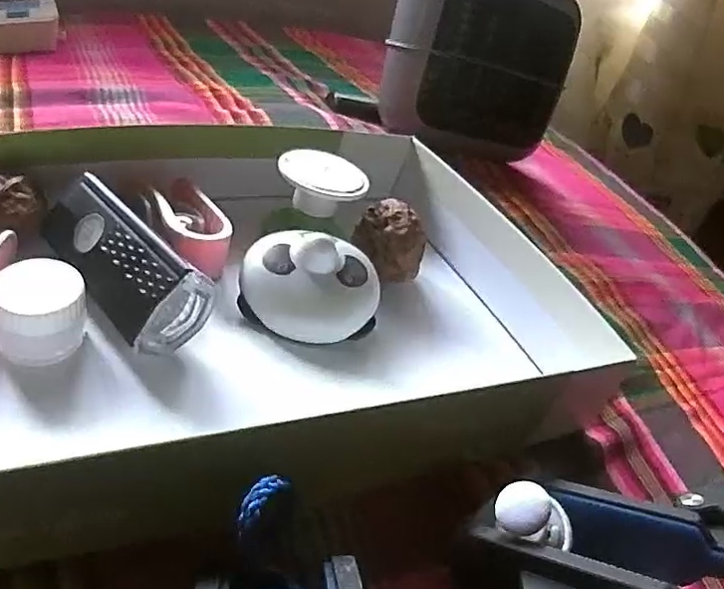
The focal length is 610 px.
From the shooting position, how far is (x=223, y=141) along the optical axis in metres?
0.229

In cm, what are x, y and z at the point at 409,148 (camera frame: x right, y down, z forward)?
(2.3, -6.8, 27.9)

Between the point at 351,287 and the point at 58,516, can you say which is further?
the point at 351,287

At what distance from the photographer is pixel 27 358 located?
5.85 inches

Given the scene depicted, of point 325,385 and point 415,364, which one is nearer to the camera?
point 325,385

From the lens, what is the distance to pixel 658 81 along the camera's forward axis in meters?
0.756

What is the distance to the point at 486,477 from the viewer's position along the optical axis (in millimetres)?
174

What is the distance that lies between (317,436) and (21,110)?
0.263m

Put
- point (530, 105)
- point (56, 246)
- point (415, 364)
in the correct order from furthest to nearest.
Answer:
1. point (530, 105)
2. point (415, 364)
3. point (56, 246)

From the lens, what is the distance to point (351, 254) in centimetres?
20.4

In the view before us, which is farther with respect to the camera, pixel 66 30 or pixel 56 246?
pixel 66 30

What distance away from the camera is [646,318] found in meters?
0.304

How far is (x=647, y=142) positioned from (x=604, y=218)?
488 millimetres

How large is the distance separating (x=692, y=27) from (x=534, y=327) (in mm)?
724

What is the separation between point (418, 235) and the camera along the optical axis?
0.223m

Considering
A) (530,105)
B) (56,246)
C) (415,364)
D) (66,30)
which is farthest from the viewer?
(66,30)

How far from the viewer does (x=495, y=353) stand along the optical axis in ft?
0.735

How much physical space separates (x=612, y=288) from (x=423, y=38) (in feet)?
0.568

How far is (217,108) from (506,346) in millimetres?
217

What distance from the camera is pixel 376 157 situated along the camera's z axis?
274mm

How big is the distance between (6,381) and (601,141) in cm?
83.8

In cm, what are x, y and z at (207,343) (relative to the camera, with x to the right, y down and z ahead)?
(-4.6, 1.4, 18.1)

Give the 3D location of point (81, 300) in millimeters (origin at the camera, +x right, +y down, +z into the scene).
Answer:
(-76, 0, 156)
